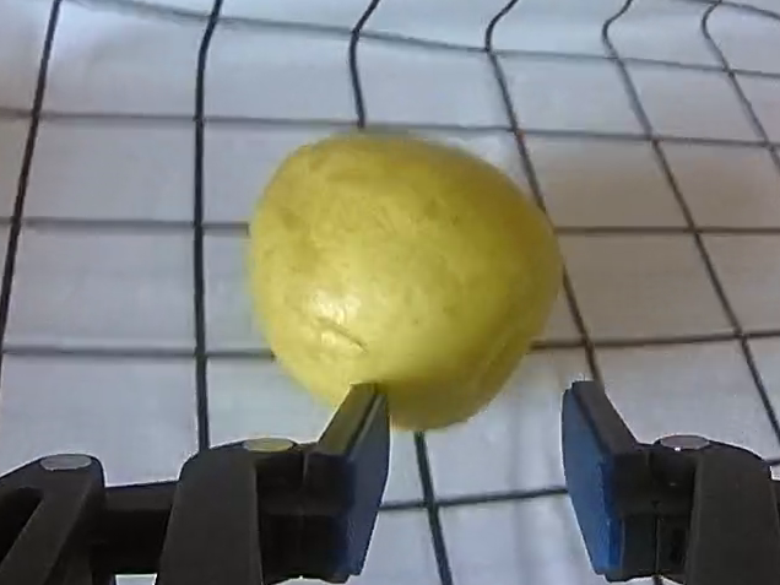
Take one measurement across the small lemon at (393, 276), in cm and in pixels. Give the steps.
Real size ≈ 5.7 cm
Edges: (249, 230), (546, 326)
Apparent size = √((546 − 249)² + (326 − 230)²) = 312 px
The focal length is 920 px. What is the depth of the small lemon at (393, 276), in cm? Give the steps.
Depth = focal length × real size ÷ apparent size = 920 × 5.7 ÷ 312 = 16.8 cm
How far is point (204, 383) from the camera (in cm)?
19.4
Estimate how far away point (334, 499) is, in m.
0.101
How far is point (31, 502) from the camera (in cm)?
8.1
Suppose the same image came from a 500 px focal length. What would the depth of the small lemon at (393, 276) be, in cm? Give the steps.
Depth = focal length × real size ÷ apparent size = 500 × 5.7 ÷ 312 = 9.1 cm
